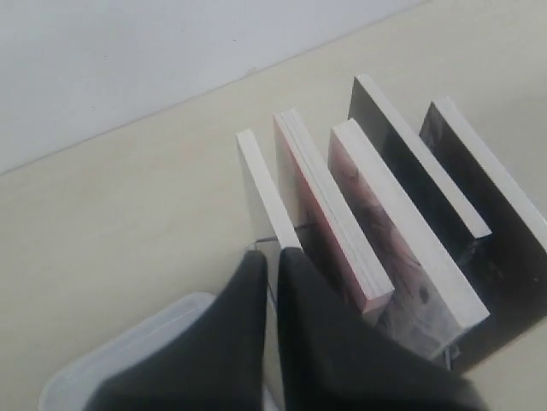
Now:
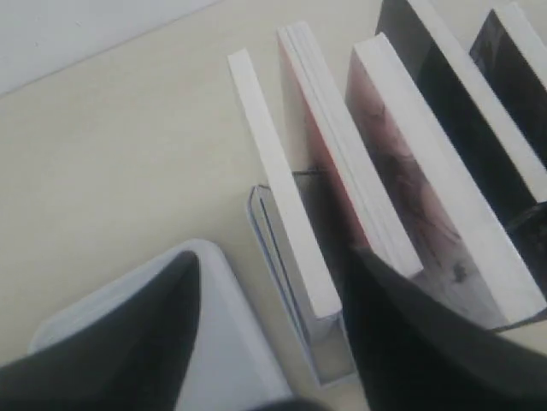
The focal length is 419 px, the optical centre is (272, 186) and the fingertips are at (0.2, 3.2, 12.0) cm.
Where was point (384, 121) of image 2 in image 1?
[358, 181]
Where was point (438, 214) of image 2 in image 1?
[404, 249]
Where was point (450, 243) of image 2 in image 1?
[415, 271]
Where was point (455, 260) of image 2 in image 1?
[420, 284]
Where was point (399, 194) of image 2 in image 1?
[374, 237]
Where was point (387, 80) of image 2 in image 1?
[358, 151]
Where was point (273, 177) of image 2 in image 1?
[276, 224]
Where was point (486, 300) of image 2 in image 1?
[443, 311]
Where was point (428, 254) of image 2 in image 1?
[401, 285]
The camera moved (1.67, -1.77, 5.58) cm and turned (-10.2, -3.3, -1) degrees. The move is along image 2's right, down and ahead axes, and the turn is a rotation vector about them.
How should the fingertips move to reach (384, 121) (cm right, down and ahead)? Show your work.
In image 1: (358, 181)
Lens distortion: small
With the camera's turn undone = (358, 181) rotated by (10.2, 3.3, 1) degrees = (386, 107)
Parallax in y = 107 − 121 = -14 px
Pixels from centre = 107 − 186 = -79 px
Depth = (focal length × move down − pixels from centre × move ahead) / parallax = (419 × (-1.77) − (-79) × 5.58) / (-14) = (-741.63 − (-440.82)) / (-14) = -300.81 / (-14) = 21.5 cm
Right of the camera = (x − centre x) × depth / focal length = (384 − 272) × 21.5 / 419 = 5.7 cm
Down from the camera = (y − centre y) × depth / focal length = (121 − 186) × 21.5 / 419 = -3.3 cm
From the fingertips = (right, down, depth) − fingertips = (5.7, -3.3, 21.5) − (0.2, 3.2, 12.0) = (5.5, -6.5, 9.5) cm
Would the fingertips close on that exact spot? no
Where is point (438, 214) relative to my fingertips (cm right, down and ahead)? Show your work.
In image 1: (404, 249)
Lens distortion: small
With the camera's turn undone = (404, 249) rotated by (10.2, 3.3, 1) degrees = (429, 177)
Parallax in y = 177 − 214 = -37 px
Pixels from centre = 177 − 186 = -9 px
Depth = (focal length × move down − pixels from centre × move ahead) / parallax = (419 × (-1.77) − (-9) × 5.58) / (-37) = (-741.63 − (-50.22)) / (-37) = -691.41 / (-37) = 18.7 cm
Right of the camera = (x − centre x) × depth / focal length = (438 − 272) × 18.7 / 419 = 7.4 cm
Down from the camera = (y − centre y) × depth / focal length = (214 − 186) × 18.7 / 419 = 1.2 cm
From the fingertips = (right, down, depth) − fingertips = (7.4, 1.2, 18.7) − (0.2, 3.2, 12.0) = (7.2, -2.0, 6.7) cm
Would the fingertips close on that exact spot? no
